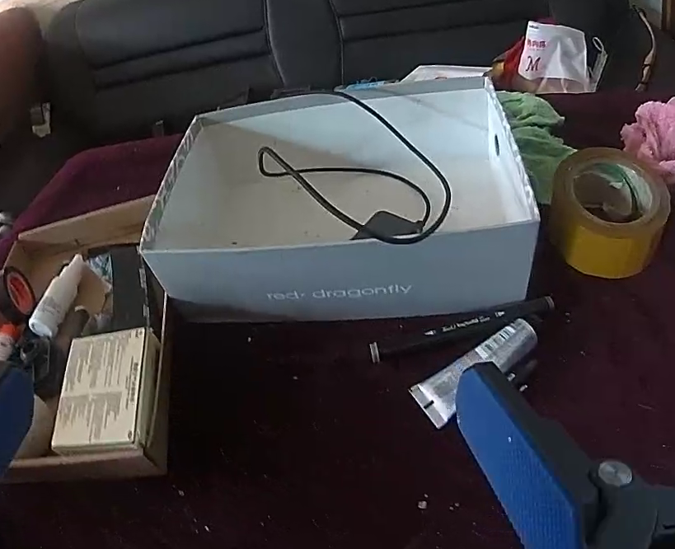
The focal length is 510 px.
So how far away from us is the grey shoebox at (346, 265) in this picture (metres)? 0.347 metres
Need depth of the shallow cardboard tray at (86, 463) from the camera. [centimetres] 30.1 centimetres
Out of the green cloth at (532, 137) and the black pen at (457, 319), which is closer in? The black pen
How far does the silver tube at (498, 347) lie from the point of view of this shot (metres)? 0.344 metres
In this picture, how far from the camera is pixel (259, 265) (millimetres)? 352 millimetres
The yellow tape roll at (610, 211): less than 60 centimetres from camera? Yes
